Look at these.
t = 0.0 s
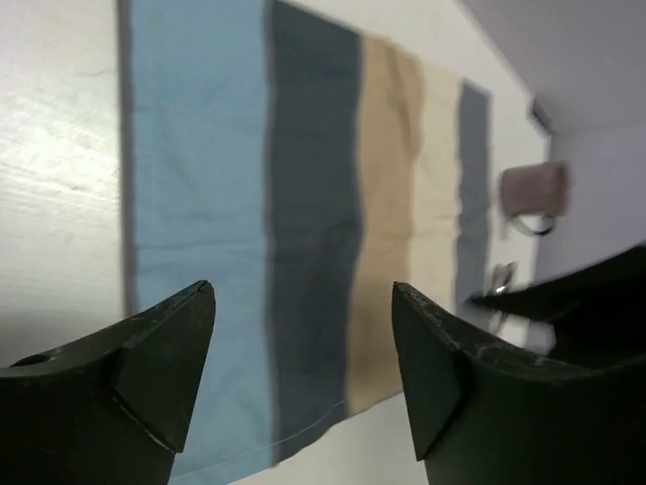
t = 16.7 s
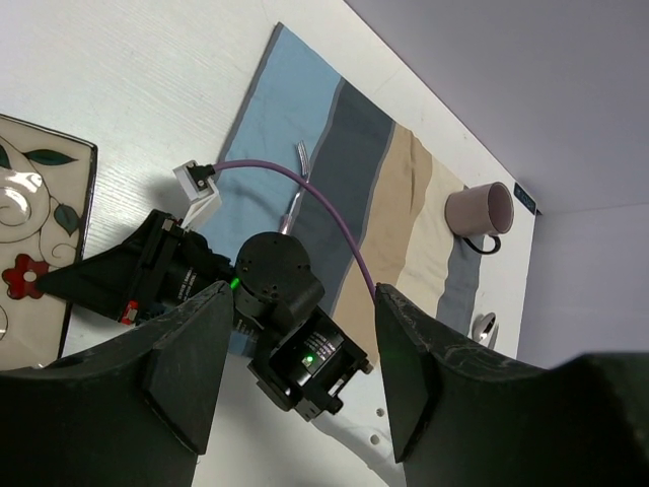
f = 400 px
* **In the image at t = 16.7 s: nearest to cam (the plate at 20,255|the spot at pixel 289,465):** the plate at 20,255
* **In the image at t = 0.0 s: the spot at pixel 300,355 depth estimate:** 38 centimeters
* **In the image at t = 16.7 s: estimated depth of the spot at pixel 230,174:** 47 centimeters
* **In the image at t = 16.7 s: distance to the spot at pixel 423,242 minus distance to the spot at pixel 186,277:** 32 centimeters
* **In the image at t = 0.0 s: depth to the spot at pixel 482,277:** 63 centimeters
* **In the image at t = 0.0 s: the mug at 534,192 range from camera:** 62 centimeters
